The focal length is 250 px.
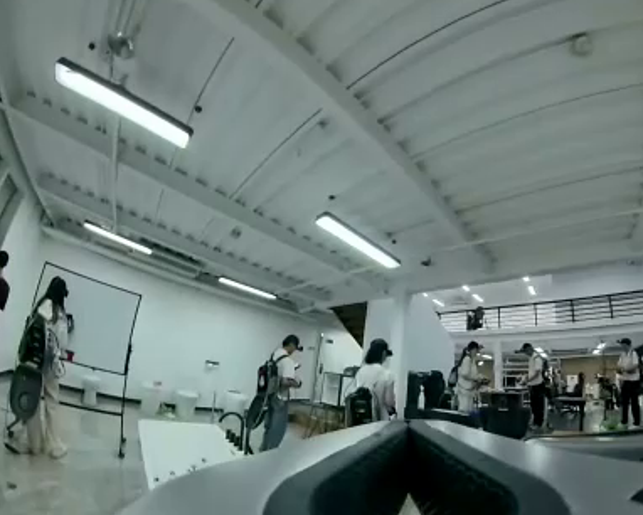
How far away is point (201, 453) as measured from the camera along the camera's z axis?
6.178 feet

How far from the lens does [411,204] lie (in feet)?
8.402

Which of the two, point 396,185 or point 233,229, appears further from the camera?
point 233,229

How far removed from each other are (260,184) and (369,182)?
1.187 m

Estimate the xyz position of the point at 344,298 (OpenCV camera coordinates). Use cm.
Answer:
(44.0, 83.1, 514.6)

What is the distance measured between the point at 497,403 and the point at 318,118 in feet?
10.334

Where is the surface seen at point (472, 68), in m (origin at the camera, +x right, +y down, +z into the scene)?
(0.811, -1.219, 1.224)

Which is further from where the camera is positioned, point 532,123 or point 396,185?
point 396,185

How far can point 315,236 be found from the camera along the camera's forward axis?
3.674m

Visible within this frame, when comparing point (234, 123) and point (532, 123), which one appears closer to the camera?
point (532, 123)

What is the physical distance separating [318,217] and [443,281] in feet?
7.557

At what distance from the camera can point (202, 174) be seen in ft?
9.454

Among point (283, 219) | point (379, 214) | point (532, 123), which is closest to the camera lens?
point (532, 123)

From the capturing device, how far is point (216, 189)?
10.158 ft

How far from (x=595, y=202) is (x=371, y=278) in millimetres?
3489

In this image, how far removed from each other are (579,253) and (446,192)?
2.088m

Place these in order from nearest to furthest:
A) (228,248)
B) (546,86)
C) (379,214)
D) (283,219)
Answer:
1. (546,86)
2. (379,214)
3. (283,219)
4. (228,248)

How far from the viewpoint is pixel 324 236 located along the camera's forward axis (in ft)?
11.847

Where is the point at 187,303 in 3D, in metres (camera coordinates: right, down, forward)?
(-2.825, 0.879, 5.327)

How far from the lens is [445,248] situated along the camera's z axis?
2804 mm

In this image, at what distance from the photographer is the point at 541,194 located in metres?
1.824

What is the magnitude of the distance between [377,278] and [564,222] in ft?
10.247

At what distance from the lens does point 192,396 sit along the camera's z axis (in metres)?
4.675
